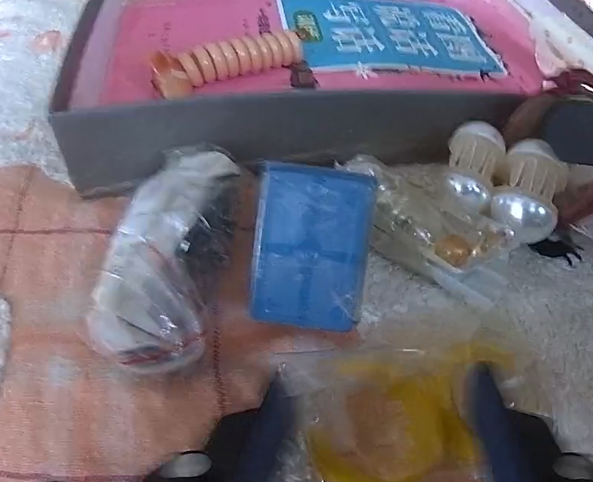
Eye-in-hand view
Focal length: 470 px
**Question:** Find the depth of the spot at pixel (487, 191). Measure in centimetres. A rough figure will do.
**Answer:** 14 cm

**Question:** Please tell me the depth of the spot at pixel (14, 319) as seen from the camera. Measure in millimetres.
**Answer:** 131 mm

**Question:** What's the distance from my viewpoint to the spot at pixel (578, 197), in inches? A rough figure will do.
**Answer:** 5 in

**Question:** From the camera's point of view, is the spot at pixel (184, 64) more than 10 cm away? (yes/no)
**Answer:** yes

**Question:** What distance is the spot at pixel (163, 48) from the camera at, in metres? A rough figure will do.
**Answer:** 0.23 m

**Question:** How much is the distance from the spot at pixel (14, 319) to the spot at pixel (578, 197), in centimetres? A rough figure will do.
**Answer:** 19 cm

